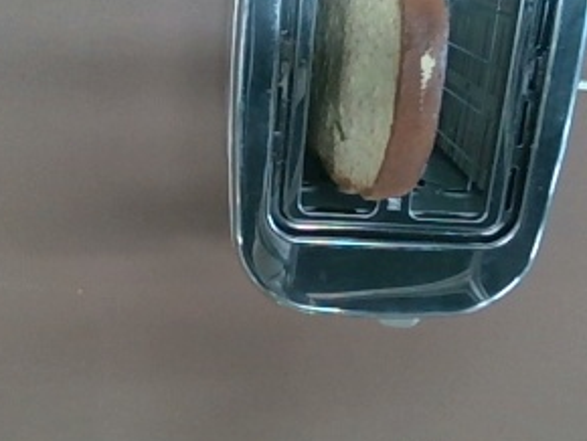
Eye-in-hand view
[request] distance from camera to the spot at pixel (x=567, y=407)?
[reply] 63.8 cm.
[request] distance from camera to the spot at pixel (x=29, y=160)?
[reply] 52.8 cm.
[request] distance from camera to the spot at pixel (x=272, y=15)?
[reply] 32.9 cm.
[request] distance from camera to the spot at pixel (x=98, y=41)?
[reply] 50.3 cm.
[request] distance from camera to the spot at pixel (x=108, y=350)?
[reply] 58.6 cm.
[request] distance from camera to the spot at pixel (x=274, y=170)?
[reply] 35.8 cm.
